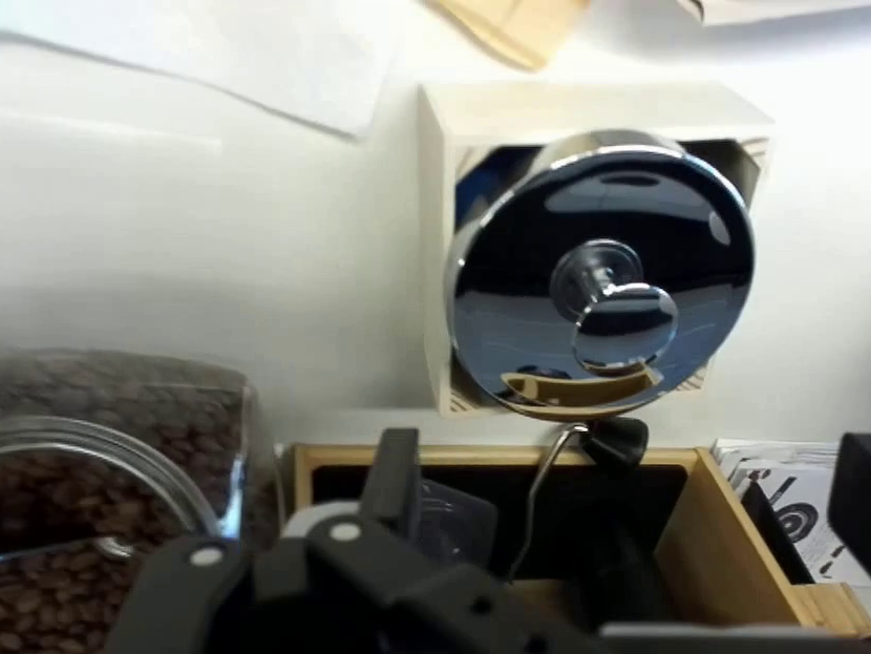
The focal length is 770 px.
Q: The lid at pixel x=601, y=264: how wide in inches? Round it.
A: 5 inches
Q: Which of the wooden organizer at pixel x=731, y=589 and the lid at pixel x=601, y=264 is at the greater distance from the camera?
A: The wooden organizer
